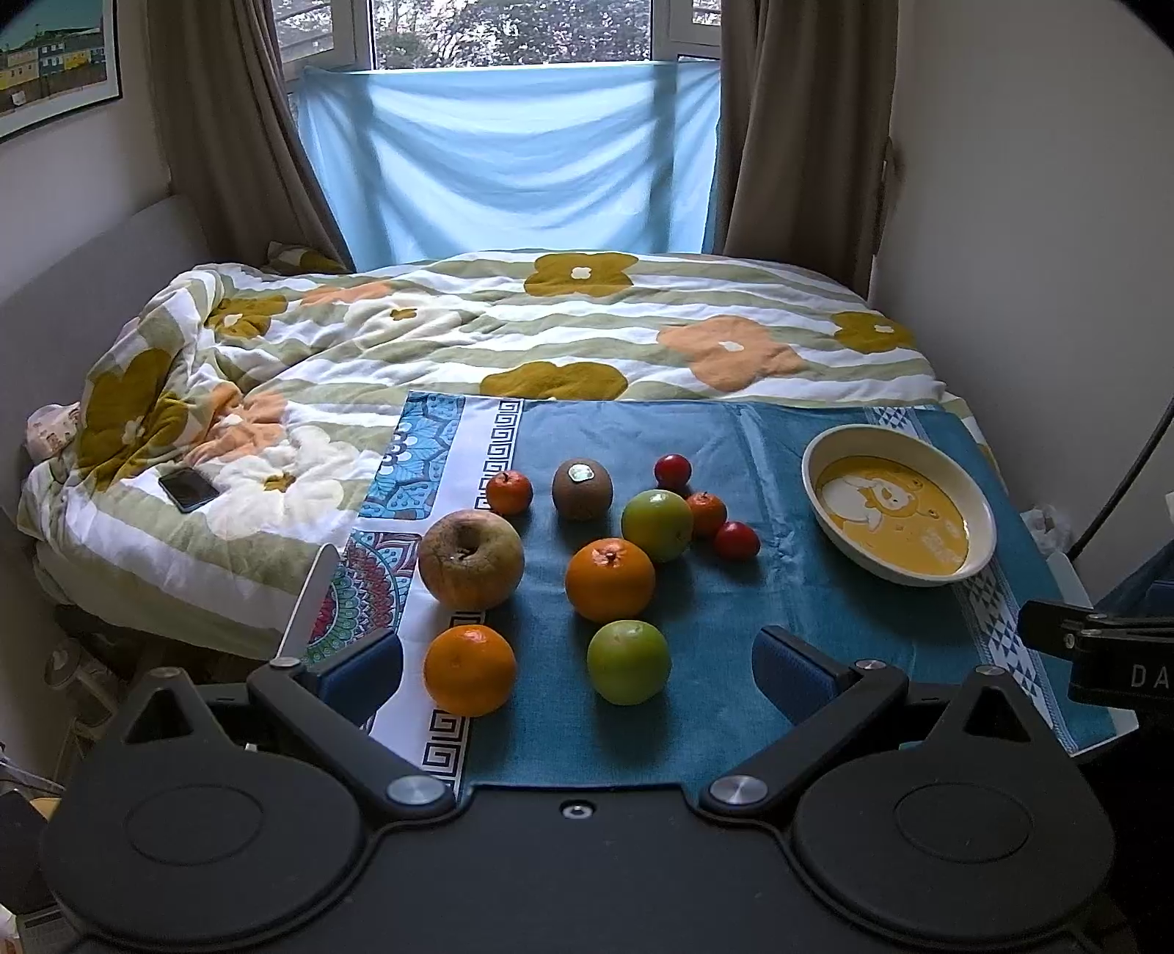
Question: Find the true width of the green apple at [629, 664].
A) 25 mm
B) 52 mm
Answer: B

